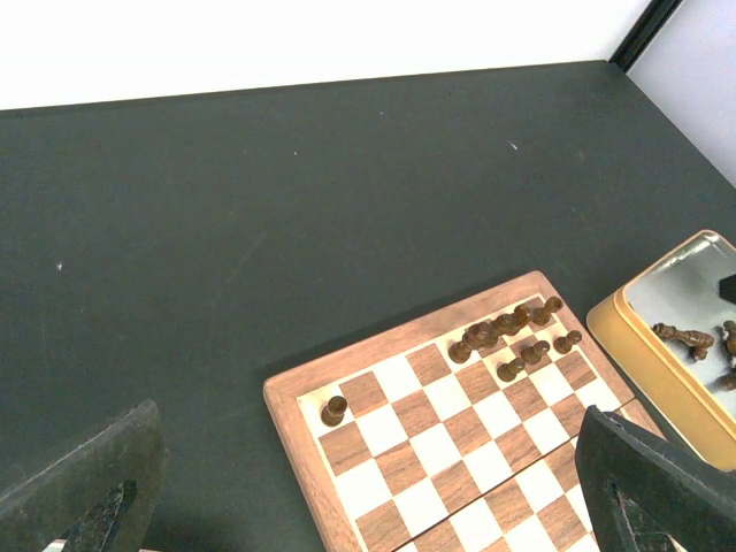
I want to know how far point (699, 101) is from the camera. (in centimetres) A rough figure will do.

69 cm

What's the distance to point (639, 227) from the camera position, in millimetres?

549 mm

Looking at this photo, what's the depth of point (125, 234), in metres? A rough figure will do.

0.41 m

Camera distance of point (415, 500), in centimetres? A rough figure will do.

32 cm

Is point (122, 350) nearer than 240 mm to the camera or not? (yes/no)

No

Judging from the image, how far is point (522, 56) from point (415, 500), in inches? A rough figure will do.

26 in

